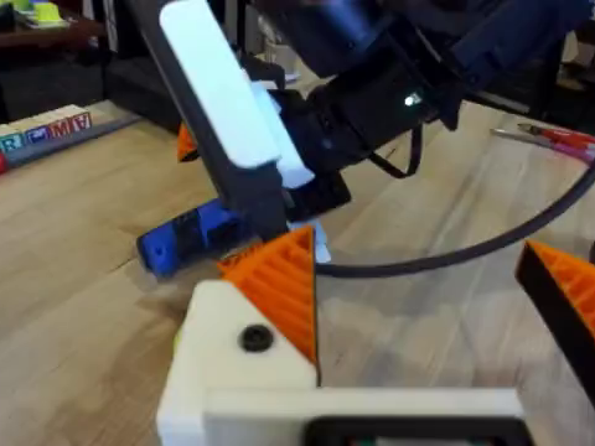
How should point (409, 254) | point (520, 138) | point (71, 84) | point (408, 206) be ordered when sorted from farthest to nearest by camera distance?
point (71, 84) > point (520, 138) > point (408, 206) > point (409, 254)

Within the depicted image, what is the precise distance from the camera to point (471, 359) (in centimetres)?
36.1

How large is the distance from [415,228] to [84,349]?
349 millimetres

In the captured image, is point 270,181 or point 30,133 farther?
point 30,133

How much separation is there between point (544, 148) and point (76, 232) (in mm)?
705

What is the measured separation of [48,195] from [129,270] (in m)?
0.161

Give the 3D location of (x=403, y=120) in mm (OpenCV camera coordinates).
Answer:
(75, -72, 317)

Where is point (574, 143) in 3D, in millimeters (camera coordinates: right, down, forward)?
(464, -134, 741)

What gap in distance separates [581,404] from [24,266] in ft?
1.542

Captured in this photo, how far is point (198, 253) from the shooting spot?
1.362 feet

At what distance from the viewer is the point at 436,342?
373 mm

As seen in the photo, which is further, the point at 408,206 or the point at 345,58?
the point at 408,206

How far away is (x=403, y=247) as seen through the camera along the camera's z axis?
47.8 cm

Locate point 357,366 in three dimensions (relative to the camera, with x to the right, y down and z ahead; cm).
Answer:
(4.7, 11.0, 34.5)

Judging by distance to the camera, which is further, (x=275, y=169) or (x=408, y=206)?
(x=408, y=206)

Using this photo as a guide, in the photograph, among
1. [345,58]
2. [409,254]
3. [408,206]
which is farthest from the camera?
[408,206]

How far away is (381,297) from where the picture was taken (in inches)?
16.14

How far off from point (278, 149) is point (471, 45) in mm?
135

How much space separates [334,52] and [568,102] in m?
1.737

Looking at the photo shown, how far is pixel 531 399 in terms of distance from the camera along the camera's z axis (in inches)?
13.17

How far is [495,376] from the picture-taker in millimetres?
349

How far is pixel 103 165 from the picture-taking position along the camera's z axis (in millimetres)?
555

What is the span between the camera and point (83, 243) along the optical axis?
1.423 feet
